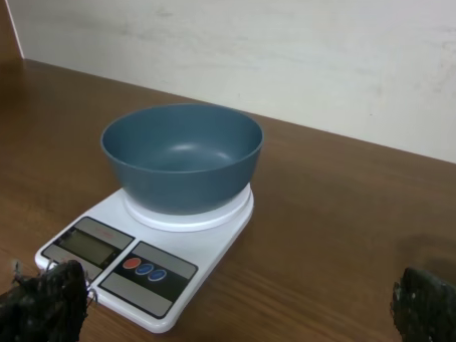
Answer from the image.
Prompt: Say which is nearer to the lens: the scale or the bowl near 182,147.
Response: the scale

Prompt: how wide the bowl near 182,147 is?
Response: 133 mm

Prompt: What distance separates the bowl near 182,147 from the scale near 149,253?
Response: 158 mm

